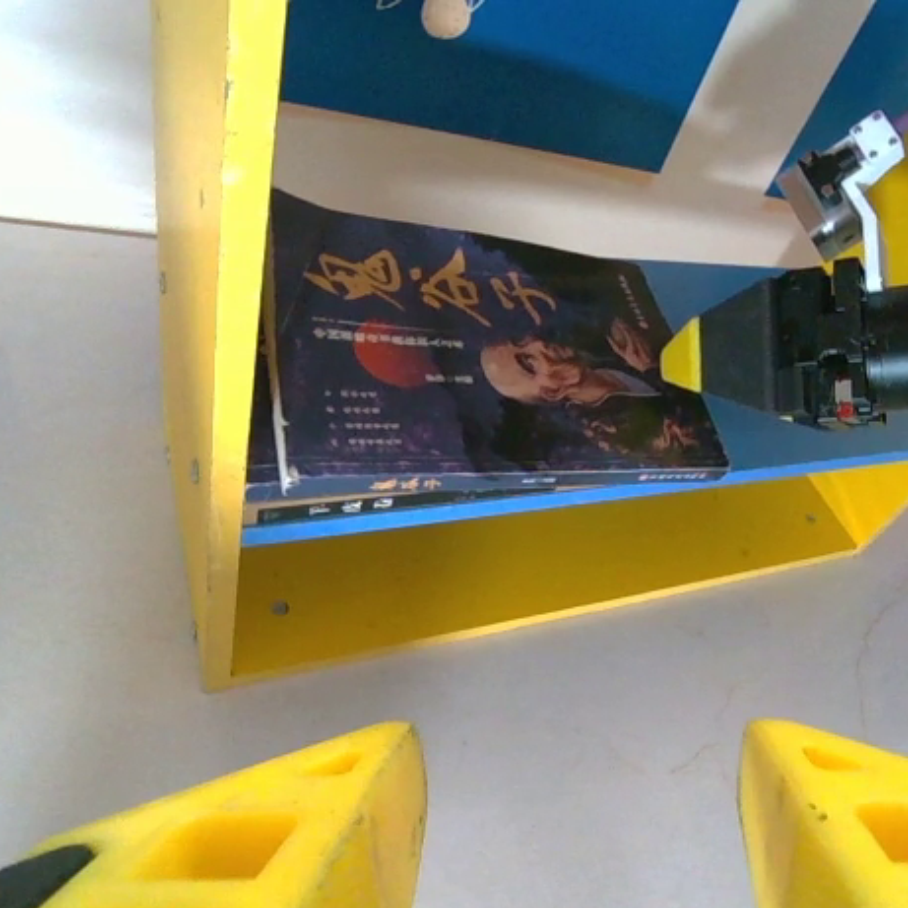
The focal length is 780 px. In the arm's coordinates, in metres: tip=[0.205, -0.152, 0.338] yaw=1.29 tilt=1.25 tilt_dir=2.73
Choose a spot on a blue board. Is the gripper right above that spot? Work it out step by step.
Blue board: pixel (806, 463)
Going straight down, the gripper lands: below the picture
Offset right in the picture ≈ 0.214 m
Offset up in the picture ≈ 0.292 m
Picture right, in the arm's axes = (cos(yaw), sin(yaw)) = (cos(1.29), sin(1.29)) = (0.277, 0.961)
Picture up, in the arm's axes = (-sin(yaw), cos(yaw)) = (-0.961, 0.277)
Move = offset right × picture right + offset up × picture up = 0.214 × (0.277, 0.961) + 0.292 × (-0.961, 0.277) = (-0.221, 0.287) m
Target = tip + move = (0.205, -0.152) + (-0.221, 0.287) = (-0.016, 0.135) m
Length of the move = √((-0.221)² + 0.287²) = 0.362 m
Lined up (within 0.02 m)? 0.362 ≥ 0.02, so no
